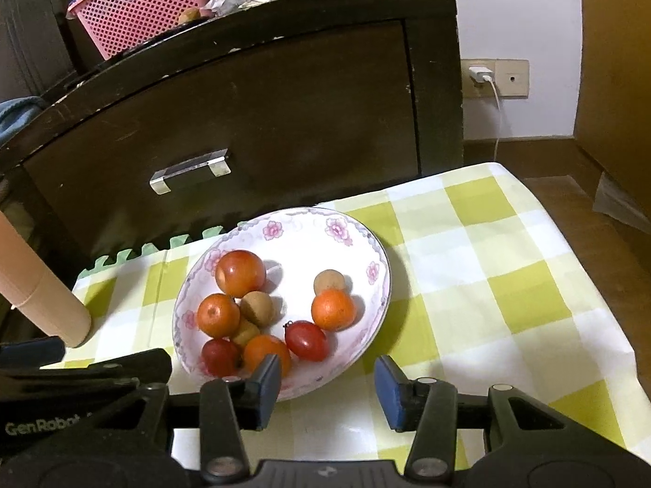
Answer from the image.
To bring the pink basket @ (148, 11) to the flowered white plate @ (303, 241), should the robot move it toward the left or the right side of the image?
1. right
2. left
1. right
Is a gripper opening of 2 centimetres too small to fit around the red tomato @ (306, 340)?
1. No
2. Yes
2. Yes
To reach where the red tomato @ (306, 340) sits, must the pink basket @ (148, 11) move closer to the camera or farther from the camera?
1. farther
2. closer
2. closer
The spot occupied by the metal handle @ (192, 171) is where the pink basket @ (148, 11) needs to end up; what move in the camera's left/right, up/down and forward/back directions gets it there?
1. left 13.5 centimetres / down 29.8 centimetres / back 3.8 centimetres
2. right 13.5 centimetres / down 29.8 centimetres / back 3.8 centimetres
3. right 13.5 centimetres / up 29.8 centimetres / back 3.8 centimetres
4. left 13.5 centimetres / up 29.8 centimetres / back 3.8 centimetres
2. right 13.5 centimetres / down 29.8 centimetres / back 3.8 centimetres
